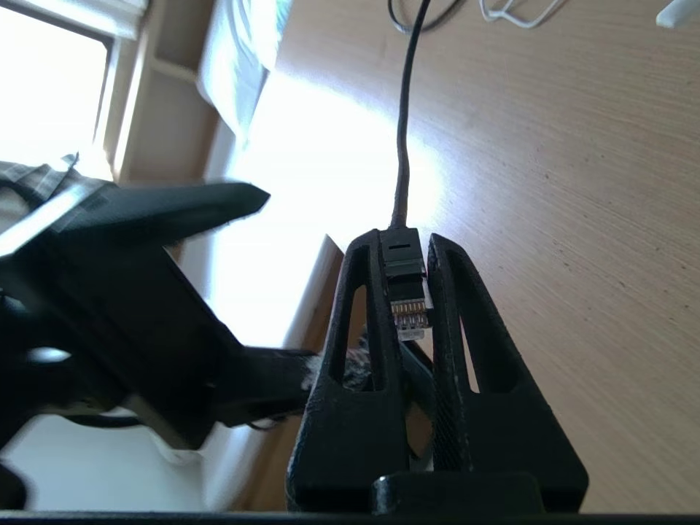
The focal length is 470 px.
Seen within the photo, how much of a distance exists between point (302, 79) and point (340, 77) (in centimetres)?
15.6

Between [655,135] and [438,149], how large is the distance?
0.792ft

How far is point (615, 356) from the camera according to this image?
1.086 feet

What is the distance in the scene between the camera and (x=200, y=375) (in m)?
0.200

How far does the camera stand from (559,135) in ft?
1.278

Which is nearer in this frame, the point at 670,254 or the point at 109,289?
the point at 109,289

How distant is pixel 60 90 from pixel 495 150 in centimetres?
234.3

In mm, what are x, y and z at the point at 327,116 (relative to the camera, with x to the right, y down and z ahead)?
(-37, -241, 773)

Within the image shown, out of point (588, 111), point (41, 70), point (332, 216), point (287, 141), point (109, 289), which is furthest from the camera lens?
point (41, 70)

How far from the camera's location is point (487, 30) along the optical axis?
18.62 inches

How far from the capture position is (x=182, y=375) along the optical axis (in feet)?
0.630

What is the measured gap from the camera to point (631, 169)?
332 mm

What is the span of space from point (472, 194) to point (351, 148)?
26.9cm

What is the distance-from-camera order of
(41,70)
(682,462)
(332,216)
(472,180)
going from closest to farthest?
1. (682,462)
2. (472,180)
3. (332,216)
4. (41,70)

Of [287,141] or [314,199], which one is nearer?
[314,199]

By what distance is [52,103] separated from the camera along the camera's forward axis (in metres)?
2.181

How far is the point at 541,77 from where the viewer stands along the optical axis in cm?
40.8

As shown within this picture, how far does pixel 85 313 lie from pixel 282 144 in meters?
0.823

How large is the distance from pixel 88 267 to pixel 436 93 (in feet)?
1.521

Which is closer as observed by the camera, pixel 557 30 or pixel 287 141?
pixel 557 30

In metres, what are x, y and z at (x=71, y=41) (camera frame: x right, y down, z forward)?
(-1.218, -0.971, 2.074)

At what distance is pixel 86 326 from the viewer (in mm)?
166

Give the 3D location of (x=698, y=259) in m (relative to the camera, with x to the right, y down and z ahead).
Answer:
(0.224, -0.002, 0.289)
